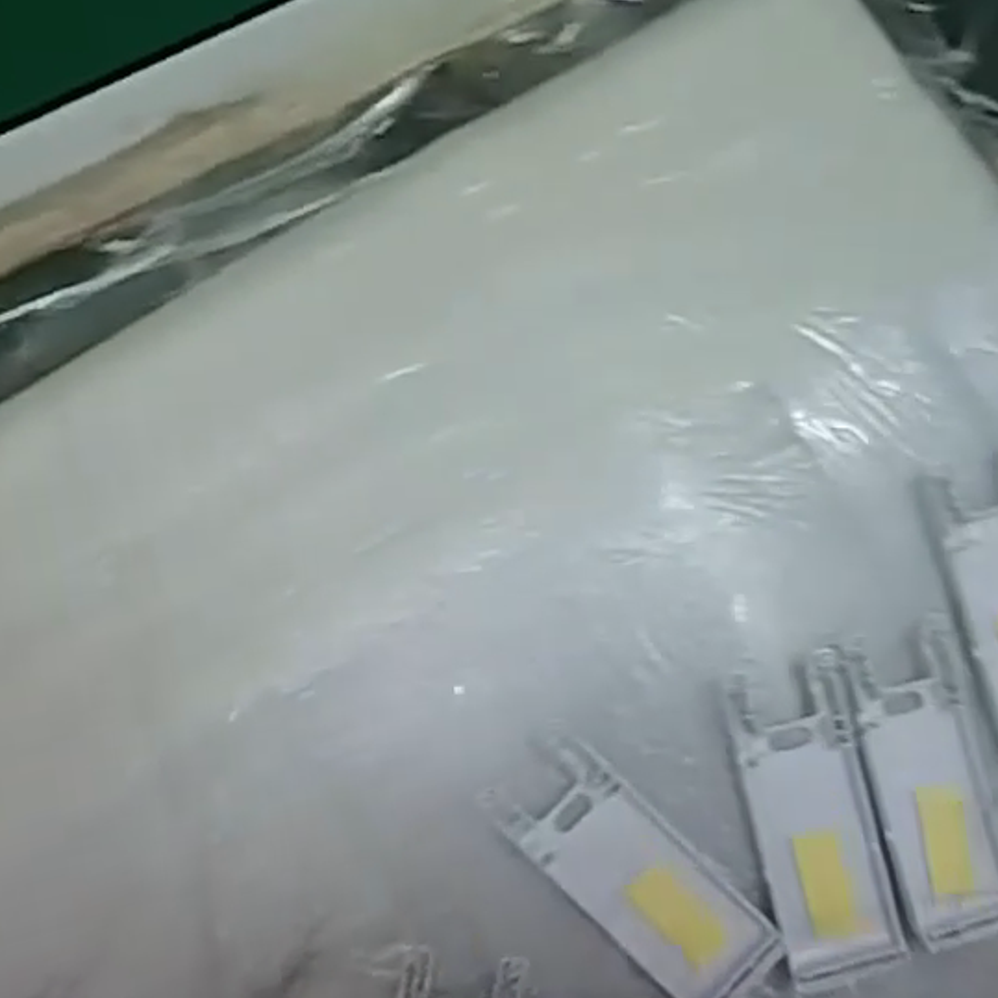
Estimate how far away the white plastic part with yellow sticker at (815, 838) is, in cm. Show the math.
Endpoints: (742, 674), (820, 986)
Actual size ~ 10.6 cm
Apparent size = sqrt((820 - 742)**2 + (986 - 674)**2) = 322 px
Focal length ~ 1090 px
Distance = focal length * actual size / apparent size = 1090 * 10.6 / 322 = 35.9 cm
